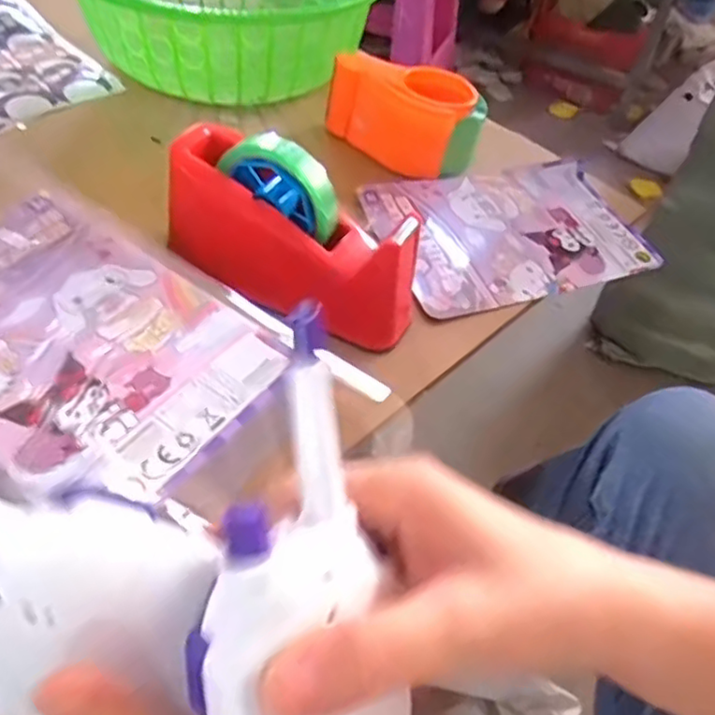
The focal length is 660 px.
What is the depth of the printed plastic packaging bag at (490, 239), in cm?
61.5
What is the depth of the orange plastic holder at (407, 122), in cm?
66.0
